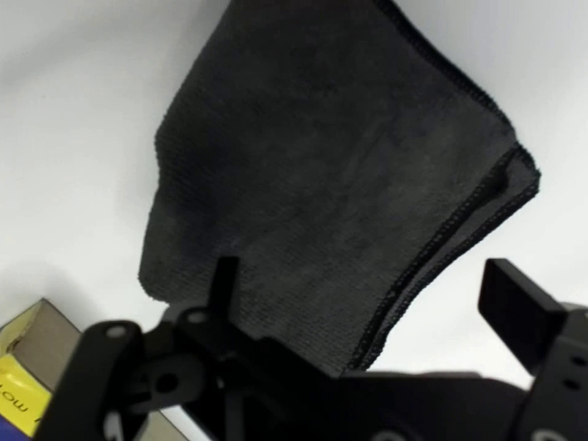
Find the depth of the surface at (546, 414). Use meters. 0.08
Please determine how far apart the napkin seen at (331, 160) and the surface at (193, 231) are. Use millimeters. 69
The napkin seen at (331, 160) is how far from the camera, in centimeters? 20
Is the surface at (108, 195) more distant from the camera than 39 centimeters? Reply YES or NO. NO
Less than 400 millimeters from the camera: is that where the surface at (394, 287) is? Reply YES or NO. YES
